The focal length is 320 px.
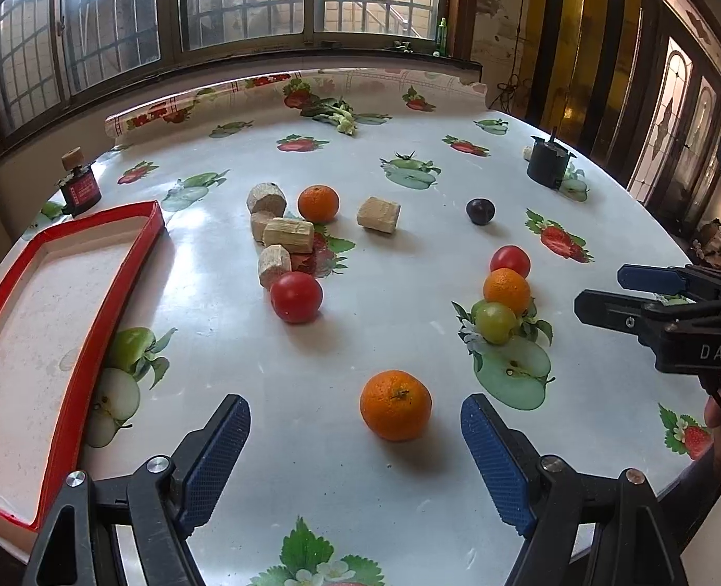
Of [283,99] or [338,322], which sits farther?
[283,99]

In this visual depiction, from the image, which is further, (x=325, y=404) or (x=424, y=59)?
(x=424, y=59)

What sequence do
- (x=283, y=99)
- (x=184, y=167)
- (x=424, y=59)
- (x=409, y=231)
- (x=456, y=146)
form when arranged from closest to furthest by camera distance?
(x=409, y=231) → (x=184, y=167) → (x=456, y=146) → (x=283, y=99) → (x=424, y=59)

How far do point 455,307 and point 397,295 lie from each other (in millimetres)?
42

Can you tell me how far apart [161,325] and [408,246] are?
20.2 centimetres

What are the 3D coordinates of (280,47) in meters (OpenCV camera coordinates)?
(-0.341, -1.092, 1.079)

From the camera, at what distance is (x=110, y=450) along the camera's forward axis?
0.418ft

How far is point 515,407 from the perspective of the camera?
0.544 ft

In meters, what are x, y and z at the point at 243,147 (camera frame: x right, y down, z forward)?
(-0.175, -0.222, 0.429)

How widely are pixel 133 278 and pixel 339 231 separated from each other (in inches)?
7.13

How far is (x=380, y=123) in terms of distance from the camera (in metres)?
0.528

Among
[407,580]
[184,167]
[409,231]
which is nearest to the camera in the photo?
[407,580]

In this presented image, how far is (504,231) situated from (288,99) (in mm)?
538

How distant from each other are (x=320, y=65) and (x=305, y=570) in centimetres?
148.7

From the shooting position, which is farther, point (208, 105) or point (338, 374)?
point (208, 105)

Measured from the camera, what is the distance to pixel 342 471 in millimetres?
139

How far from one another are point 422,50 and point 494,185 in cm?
125.3

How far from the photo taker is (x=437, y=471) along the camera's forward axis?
14.0cm

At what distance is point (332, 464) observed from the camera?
0.465 feet

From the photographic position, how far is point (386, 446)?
149mm

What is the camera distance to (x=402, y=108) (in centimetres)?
62.2

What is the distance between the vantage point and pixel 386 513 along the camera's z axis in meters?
0.125

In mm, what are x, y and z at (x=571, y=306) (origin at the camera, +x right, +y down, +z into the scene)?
(177, 9, 227)
